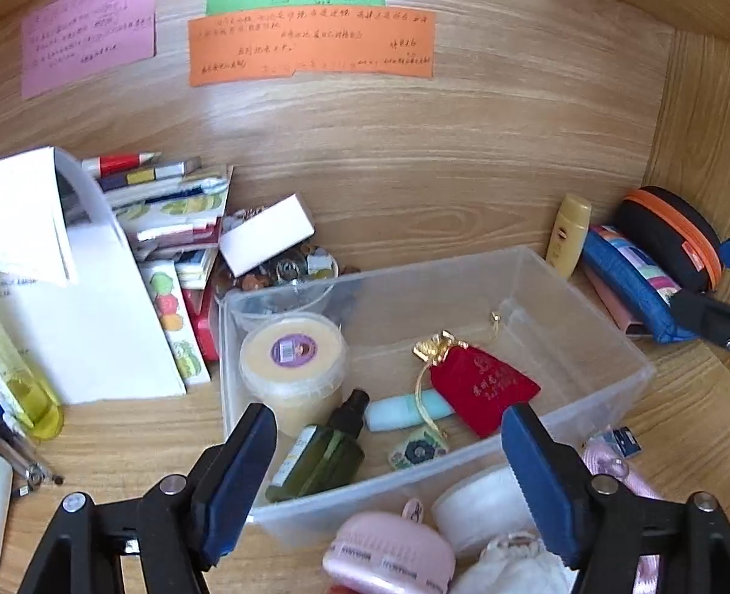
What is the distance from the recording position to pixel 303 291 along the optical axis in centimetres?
26.5

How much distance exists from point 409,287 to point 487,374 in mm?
89

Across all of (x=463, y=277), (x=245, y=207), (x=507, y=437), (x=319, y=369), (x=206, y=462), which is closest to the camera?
(x=206, y=462)

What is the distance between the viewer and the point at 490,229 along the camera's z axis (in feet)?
1.30

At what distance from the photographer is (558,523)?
62mm

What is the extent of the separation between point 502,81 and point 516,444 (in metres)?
0.33

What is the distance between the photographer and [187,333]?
0.25m

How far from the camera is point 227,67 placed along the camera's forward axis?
25.2cm

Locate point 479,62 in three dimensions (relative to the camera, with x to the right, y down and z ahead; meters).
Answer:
(0.100, -0.216, 0.285)

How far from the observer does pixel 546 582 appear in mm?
119

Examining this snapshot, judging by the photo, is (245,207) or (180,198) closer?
(180,198)

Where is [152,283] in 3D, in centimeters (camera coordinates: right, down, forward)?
(-14.4, -1.0, 22.7)

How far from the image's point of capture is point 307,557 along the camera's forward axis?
17.7 cm

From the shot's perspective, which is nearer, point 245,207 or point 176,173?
point 176,173

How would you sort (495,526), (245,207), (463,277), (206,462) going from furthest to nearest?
(245,207), (463,277), (495,526), (206,462)

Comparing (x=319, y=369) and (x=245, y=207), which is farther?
(x=245, y=207)

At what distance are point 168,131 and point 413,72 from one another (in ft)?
0.71

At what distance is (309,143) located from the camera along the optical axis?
12.14 inches

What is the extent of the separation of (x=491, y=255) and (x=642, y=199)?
0.23 metres

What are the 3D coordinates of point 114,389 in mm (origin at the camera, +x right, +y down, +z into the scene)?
(-208, 73, 255)

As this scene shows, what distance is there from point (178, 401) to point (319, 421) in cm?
13.1

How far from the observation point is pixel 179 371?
0.27 meters

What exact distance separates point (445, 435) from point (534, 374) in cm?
10.4
